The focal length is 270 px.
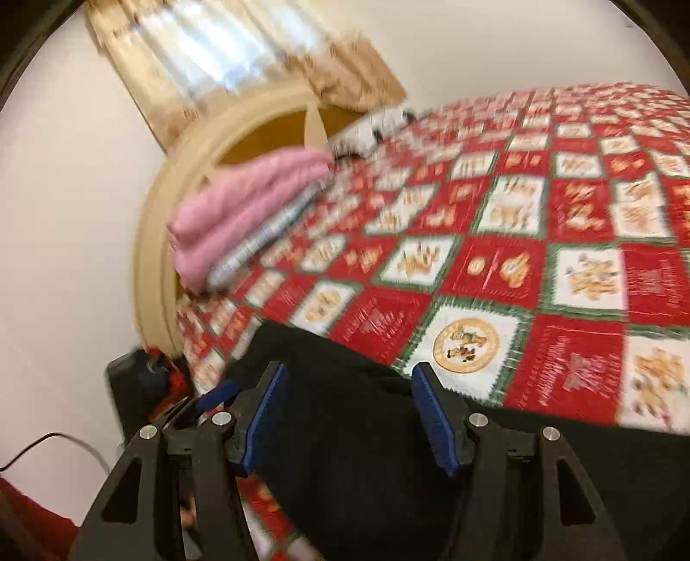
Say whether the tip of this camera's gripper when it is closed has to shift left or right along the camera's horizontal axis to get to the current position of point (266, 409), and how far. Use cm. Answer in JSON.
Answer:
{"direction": "left", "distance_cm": 2.9}

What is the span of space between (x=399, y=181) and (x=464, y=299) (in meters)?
0.38

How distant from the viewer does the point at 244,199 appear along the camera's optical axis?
2.064 feet

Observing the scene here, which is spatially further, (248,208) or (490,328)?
(248,208)

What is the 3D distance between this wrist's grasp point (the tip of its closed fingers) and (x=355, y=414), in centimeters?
5.7

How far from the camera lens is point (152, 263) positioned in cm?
78.8

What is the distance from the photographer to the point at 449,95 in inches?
55.18

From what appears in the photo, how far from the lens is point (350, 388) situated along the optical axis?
0.18 meters

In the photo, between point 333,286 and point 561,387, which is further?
point 333,286

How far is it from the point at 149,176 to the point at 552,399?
1242 mm

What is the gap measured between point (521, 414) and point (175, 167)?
3.775 feet

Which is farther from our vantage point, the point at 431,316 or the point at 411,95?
the point at 411,95

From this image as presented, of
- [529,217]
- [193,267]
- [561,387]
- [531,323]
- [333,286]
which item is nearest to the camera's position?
[561,387]

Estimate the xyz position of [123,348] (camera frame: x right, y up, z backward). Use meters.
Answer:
(-0.887, -0.202, -0.753)

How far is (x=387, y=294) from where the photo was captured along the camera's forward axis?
282 mm

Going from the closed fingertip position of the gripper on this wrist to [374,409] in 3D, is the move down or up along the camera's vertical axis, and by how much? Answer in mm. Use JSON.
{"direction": "down", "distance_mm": 39}

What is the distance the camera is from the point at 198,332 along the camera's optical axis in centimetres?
55.8

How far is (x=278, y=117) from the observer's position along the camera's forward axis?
981 millimetres

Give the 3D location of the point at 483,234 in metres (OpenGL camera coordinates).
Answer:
(0.152, 0.070, -0.263)

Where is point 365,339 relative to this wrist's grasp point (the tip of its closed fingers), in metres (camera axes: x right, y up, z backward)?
(0.016, -0.004, -0.125)

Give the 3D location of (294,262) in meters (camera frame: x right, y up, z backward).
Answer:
(-0.101, 0.066, -0.494)

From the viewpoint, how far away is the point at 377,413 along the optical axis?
0.538 feet

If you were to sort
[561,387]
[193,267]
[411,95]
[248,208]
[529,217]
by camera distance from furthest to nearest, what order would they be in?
[411,95] → [248,208] → [193,267] → [529,217] → [561,387]

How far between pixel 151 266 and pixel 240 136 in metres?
0.64

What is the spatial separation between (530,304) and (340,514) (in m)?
0.21

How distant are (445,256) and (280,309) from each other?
0.25 meters

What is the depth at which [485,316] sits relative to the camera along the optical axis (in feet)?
0.64
